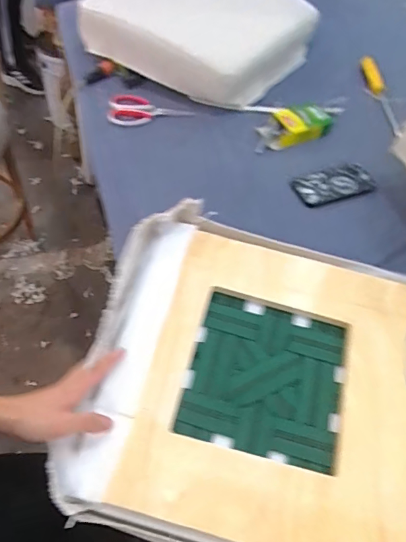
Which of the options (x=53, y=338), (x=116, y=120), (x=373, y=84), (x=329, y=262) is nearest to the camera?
(x=329, y=262)

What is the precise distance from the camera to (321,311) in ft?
2.142

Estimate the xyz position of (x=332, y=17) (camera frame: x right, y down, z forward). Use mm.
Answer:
(377, -748, 1502)

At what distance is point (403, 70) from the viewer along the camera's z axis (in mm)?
1431

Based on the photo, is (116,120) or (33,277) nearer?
(116,120)

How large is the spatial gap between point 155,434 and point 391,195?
2.286ft

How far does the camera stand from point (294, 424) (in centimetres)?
55.1

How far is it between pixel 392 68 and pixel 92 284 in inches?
46.19

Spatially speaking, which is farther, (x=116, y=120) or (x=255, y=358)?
(x=116, y=120)

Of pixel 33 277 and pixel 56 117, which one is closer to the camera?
pixel 33 277

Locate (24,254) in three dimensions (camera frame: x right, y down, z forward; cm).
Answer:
(-71.5, -6.1, 166.8)

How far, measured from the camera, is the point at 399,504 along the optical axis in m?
0.495

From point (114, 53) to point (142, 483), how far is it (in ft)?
3.345

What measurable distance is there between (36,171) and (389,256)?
1.690 metres

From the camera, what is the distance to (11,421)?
412 millimetres

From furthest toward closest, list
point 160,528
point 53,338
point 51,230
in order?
point 51,230 > point 53,338 > point 160,528

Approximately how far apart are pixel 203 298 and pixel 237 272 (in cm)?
7.2

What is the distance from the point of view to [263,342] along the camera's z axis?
2.055ft

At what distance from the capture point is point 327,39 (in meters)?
1.479

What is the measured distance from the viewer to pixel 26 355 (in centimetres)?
142.1

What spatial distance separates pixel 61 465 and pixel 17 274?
1.309m

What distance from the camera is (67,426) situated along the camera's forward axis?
0.440 meters

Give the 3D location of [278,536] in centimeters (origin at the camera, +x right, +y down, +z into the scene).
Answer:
(8.5, 29.5, 45.2)
